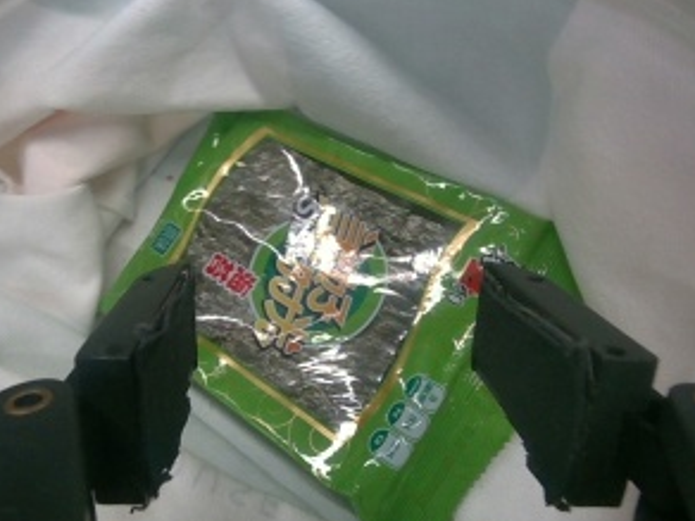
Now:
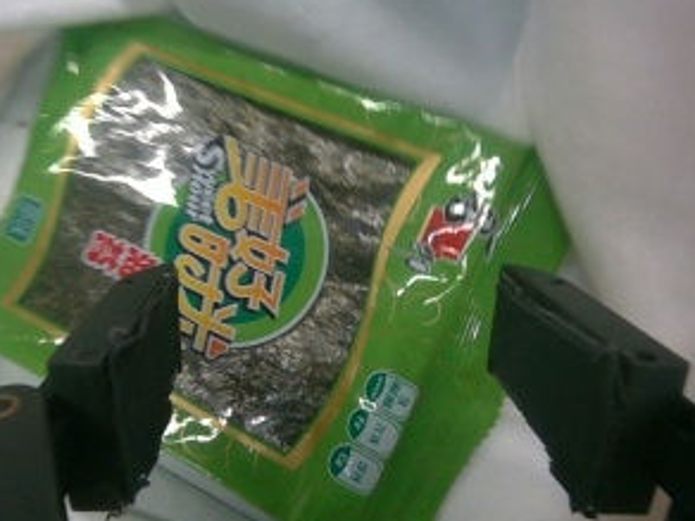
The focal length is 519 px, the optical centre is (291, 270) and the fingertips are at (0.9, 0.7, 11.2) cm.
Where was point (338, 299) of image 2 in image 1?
[390, 320]
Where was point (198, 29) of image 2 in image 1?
[311, 121]
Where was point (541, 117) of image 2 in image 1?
[557, 200]
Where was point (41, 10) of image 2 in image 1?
[208, 99]
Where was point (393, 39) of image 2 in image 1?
[451, 137]
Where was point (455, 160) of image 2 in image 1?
[490, 226]
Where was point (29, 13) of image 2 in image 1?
[200, 100]
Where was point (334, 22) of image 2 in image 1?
[407, 121]
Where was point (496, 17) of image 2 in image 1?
[526, 129]
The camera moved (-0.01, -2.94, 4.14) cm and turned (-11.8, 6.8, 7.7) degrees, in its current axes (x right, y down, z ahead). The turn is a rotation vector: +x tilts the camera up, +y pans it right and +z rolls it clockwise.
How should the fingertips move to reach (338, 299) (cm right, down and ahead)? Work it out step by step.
In image 1: (390, 320)
Lens distortion: small
Without the rotation = (390, 320) rotated by (11.8, -6.8, -7.7) degrees = (326, 204)
Parallax in y = 204 − 299 = -95 px
Pixels from centre = 204 − 270 = -66 px
Depth = (focal length × move down − pixels from centre × move ahead) / parallax = (519 × (-2.94) − (-66) × 4.14) / (-95) = (-1525.86 − (-273.24)) / (-95) = -1252.62 / (-95) = 13.2 cm
Right of the camera = (x − centre x) × depth / focal length = (338 − 291) × 13.2 / 519 = 1.2 cm
Down from the camera = (y − centre y) × depth / focal length = (299 − 270) × 13.2 / 519 = 0.7 cm
Offset = (right, down, depth) − fingertips = (1.2, 0.7, 13.2) − (0.9, 0.7, 11.2) = (0.3, 0.0, 2.0) cm
Between the fingers? no
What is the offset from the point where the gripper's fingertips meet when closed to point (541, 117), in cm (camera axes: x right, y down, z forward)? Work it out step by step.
In image 1: (557, 200)
Lens distortion: small
Without the rotation = (557, 200) rotated by (11.8, -6.8, -7.7) degrees = (477, 61)
Parallax in x = 477 − 541 = -64 px
Pixels from centre = 477 − 291 = 186 px
Depth = (focal length × move right − pixels from centre × move ahead) / parallax = (519 × (-0.01) − 186 × 4.14) / (-64) = (-5.19 − 770.04) / (-64) = -775.23 / (-64) = 12.1 cm
Right of the camera = (x − centre x) × depth / focal length = (541 − 291) × 12.1 / 519 = 5.8 cm
Down from the camera = (y − centre y) × depth / focal length = (117 − 270) × 12.1 / 519 = -3.6 cm
Offset = (right, down, depth) − fingertips = (5.8, -3.6, 12.1) − (0.9, 0.7, 11.2) = (4.9, -4.3, 0.9) cm
Between the fingers? no
